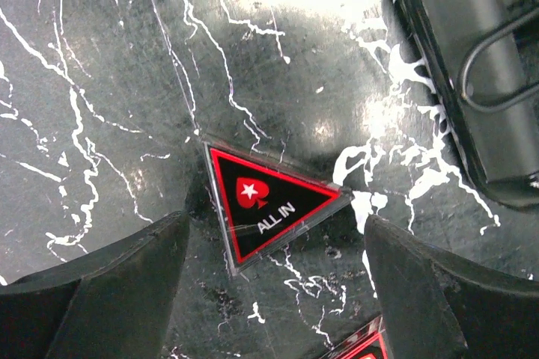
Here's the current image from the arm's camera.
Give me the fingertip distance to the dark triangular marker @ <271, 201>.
1.1 cm

